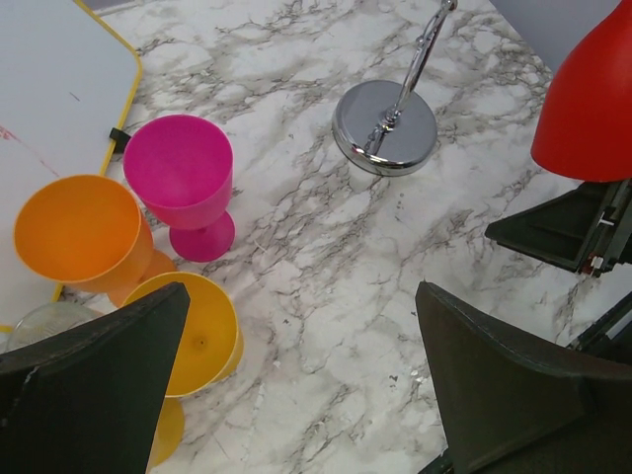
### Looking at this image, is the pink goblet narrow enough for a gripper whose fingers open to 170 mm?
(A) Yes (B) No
A

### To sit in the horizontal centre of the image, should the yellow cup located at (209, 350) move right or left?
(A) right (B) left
A

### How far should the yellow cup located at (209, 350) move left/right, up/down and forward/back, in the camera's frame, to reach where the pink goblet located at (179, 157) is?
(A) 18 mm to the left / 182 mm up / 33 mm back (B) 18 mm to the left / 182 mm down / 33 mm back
A

